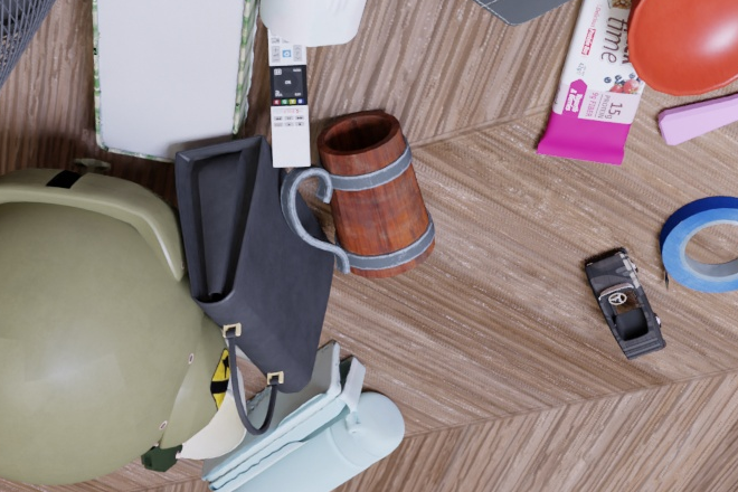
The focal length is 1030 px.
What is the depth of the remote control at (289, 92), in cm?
76.2
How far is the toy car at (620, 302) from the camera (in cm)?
87.4
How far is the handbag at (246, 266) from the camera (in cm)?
78.6
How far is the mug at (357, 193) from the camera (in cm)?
80.7
